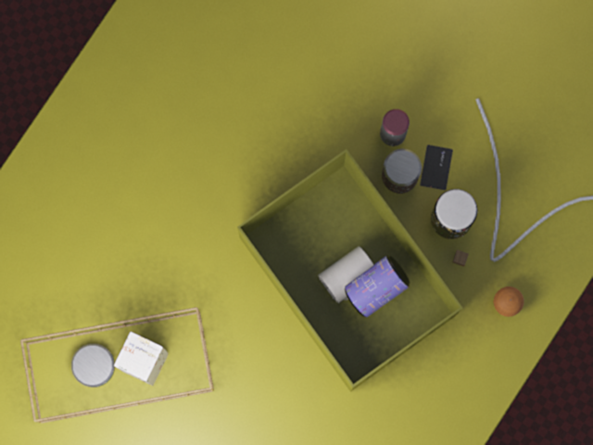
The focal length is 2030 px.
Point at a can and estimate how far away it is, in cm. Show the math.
Position in the image: (394, 127)
Edge pixels: (382, 124), (407, 130)
Span in the image = sqrt((407 - 382)^2 + (130 - 124)^2) = 26 px
Actual span ≈ 5.1 cm
Distance from the camera = focal length * actual span / span in the image = 2030 * 5.1 / 26 = 398.2 cm
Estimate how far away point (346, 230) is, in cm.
408.0
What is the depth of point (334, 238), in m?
4.077
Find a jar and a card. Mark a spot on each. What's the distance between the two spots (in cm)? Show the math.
Jar: pixel (453, 214), depth ≈ 394.3 cm
Card: pixel (436, 167), depth ≈ 409.9 cm
Gap across the image ≈ 9.8 cm
Depth gap = 409.9 - 394.3 = 15.6 cm
Total distance = sqrt(gap across the image^2 + depth gap^2) = sqrt(9.8^2 + 15.6^2) = 18.4 cm
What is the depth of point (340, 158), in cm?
397.2
